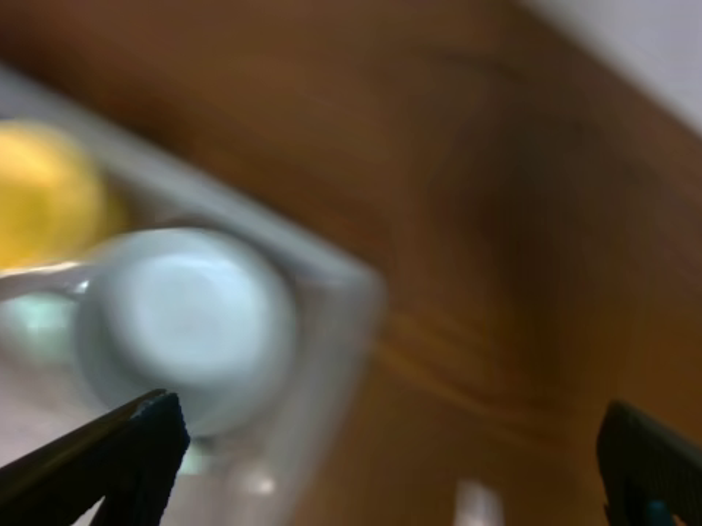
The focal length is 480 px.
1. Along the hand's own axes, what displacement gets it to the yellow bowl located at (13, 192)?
The TCP reaches the yellow bowl located at (13, 192) after a tool-frame translation of 7.4 inches left, 0.2 inches up and 6.2 inches forward.
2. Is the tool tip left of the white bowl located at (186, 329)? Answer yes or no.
no
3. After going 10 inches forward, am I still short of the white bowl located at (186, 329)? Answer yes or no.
no
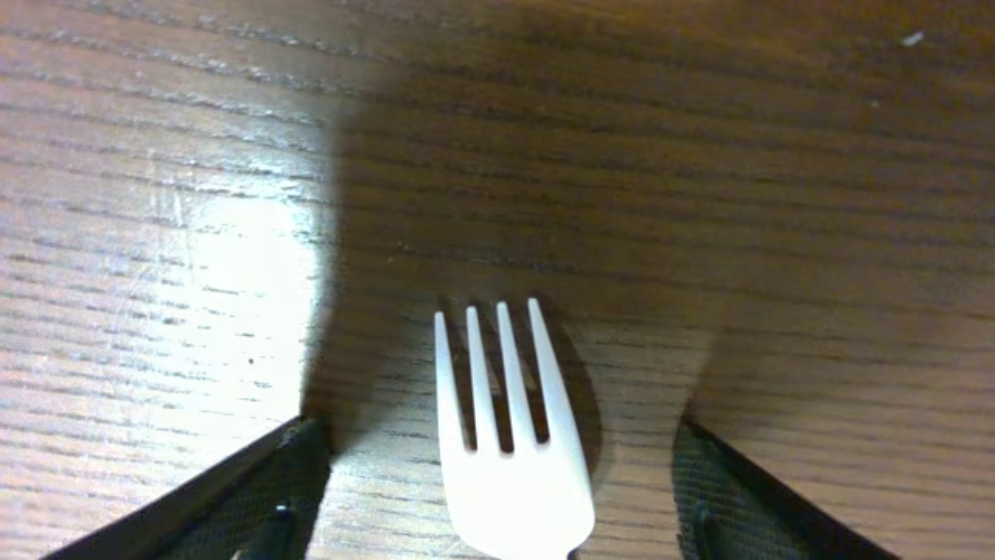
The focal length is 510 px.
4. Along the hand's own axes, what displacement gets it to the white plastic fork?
The TCP reaches the white plastic fork after a tool-frame translation of 0.2 inches right, 0.1 inches down and 0.2 inches back.
